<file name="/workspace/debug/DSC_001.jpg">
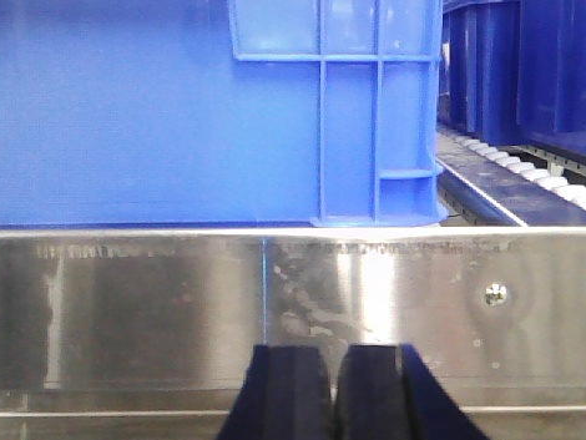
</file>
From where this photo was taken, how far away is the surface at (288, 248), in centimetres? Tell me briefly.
23.7 centimeters, roughly.

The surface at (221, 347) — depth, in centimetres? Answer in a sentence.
The camera is 24.5 centimeters from the surface at (221, 347).

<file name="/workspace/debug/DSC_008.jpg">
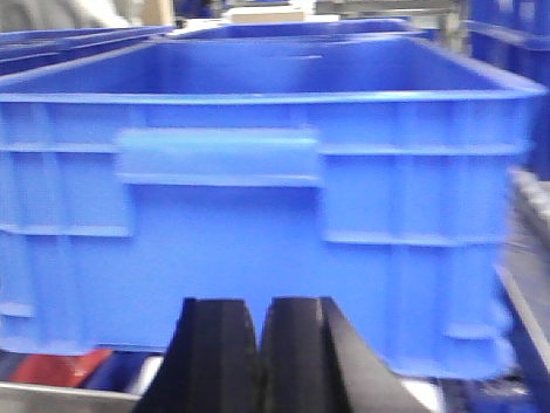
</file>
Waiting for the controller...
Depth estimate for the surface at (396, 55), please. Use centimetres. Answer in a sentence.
Its depth is about 66.6 centimeters.

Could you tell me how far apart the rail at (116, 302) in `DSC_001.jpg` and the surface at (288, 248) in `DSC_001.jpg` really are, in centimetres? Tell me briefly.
Best guess: 6.9 centimeters.

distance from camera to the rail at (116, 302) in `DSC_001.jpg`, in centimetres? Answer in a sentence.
I'd estimate 24.1 centimeters.

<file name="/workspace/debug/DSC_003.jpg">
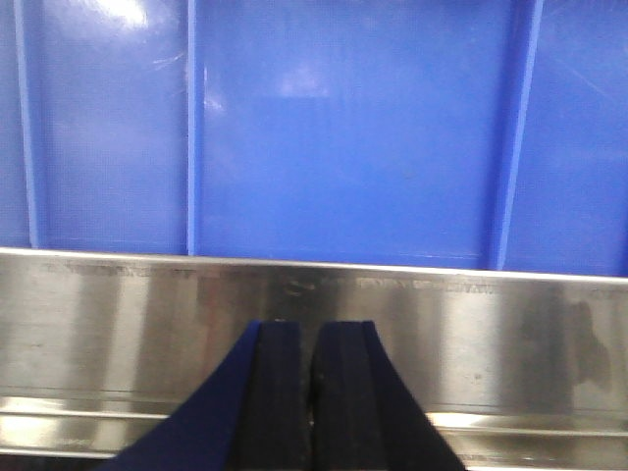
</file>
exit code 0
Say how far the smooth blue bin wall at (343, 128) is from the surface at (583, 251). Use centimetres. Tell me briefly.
approx 12.7 centimeters

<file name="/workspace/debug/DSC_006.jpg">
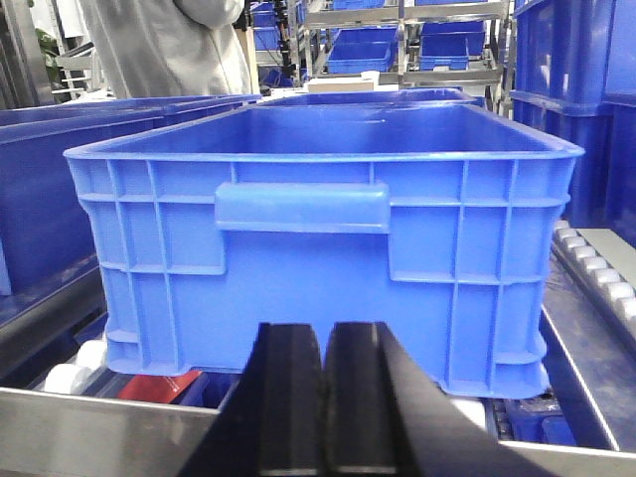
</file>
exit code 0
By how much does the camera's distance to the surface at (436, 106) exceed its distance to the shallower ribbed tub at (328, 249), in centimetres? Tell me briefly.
Something like 36.4 centimeters.

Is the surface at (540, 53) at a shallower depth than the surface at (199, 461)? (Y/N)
N

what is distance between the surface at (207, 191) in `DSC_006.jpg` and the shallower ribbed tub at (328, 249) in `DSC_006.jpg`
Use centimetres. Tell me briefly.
roughly 8.3 centimeters

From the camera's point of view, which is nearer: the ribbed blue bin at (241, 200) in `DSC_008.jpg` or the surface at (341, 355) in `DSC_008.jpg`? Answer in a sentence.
I'd say the surface at (341, 355) in `DSC_008.jpg`.

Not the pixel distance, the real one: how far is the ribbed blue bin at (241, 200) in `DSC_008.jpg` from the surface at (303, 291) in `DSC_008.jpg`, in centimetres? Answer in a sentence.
I'd say 6.6 centimeters.

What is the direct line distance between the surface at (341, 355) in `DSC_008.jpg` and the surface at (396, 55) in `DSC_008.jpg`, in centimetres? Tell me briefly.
approx 61.9 centimeters

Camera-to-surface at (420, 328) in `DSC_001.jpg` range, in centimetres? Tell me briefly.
Somewhere near 24.2 centimeters.

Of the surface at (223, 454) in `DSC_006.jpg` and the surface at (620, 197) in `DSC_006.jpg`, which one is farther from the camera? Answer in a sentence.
The surface at (620, 197) in `DSC_006.jpg` is the more distant one.

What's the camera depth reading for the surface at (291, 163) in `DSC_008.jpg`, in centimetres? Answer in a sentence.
It's roughly 28.3 centimeters from the lens.

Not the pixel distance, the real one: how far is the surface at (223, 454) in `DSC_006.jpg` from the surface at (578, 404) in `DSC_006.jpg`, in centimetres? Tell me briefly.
Just about 29.9 centimeters.

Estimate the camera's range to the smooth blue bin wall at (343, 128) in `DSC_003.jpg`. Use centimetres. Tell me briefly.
About 21.2 centimeters.

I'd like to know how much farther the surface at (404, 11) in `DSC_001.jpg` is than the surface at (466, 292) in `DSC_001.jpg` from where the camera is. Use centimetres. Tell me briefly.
Something like 3.8 centimeters.

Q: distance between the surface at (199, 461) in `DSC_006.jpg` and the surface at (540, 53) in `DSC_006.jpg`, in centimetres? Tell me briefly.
~87.4 centimeters

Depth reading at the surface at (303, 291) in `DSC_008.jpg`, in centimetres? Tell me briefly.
33.2 centimeters.

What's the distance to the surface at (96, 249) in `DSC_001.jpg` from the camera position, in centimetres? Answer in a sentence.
It's roughly 23.7 centimeters from the lens.

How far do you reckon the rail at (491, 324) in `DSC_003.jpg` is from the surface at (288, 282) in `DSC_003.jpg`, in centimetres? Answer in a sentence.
They're about 9.1 centimeters apart.

